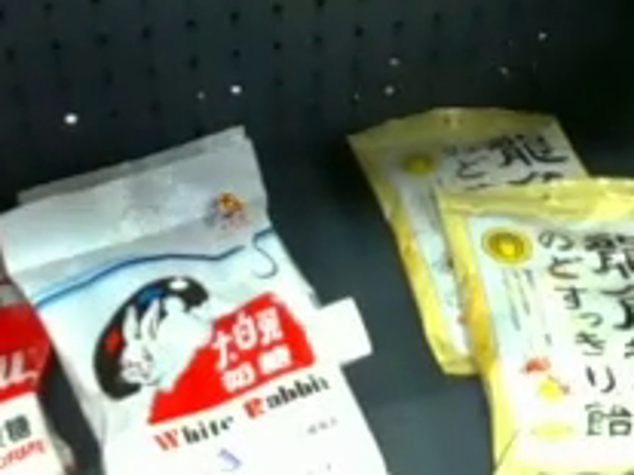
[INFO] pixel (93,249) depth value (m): 0.508
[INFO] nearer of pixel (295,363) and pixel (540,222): pixel (295,363)
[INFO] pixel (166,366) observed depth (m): 0.468
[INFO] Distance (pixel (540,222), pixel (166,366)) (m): 0.228
